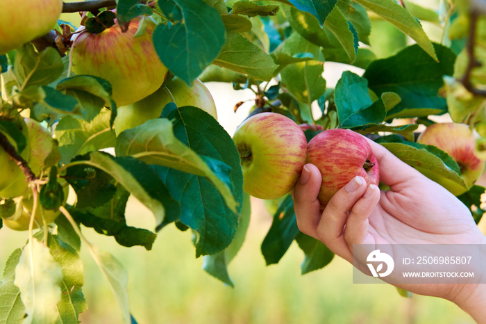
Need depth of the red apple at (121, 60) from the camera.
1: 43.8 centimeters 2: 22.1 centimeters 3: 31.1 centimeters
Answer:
1: 43.8 centimeters
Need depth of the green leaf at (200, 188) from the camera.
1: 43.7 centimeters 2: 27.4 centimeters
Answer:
1: 43.7 centimeters
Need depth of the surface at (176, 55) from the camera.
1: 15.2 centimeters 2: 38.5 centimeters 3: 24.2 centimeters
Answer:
2: 38.5 centimeters
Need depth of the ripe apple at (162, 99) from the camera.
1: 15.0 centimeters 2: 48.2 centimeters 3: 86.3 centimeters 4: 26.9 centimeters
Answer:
2: 48.2 centimeters
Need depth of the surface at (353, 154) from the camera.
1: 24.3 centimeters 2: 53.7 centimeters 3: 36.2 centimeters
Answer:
2: 53.7 centimeters
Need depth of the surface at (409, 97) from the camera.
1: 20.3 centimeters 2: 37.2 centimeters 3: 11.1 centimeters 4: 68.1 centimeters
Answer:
4: 68.1 centimeters
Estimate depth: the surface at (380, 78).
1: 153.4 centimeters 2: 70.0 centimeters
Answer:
2: 70.0 centimeters
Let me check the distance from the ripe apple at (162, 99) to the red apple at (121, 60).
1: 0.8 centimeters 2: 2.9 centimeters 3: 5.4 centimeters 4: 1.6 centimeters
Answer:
3: 5.4 centimeters
